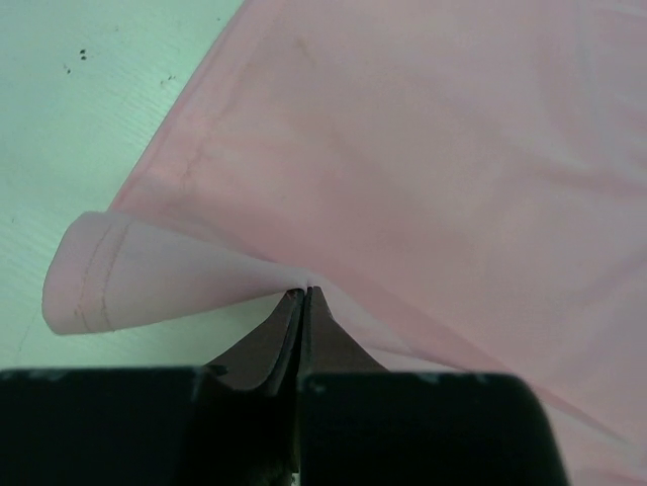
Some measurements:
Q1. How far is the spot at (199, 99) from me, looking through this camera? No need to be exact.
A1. About 8 in.

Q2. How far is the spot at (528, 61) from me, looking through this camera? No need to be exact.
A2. About 10 in.

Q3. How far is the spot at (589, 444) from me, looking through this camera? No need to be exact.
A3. About 11 in.

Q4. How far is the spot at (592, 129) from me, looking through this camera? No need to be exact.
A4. About 10 in.

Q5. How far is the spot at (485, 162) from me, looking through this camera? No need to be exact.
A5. About 10 in.

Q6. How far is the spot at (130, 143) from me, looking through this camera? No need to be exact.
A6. About 8 in.

